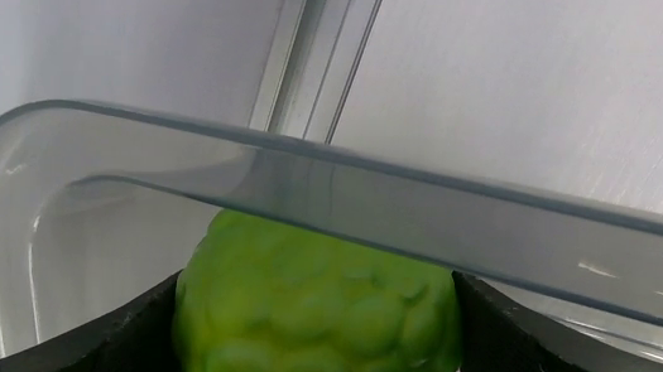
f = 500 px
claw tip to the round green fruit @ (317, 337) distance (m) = 0.05
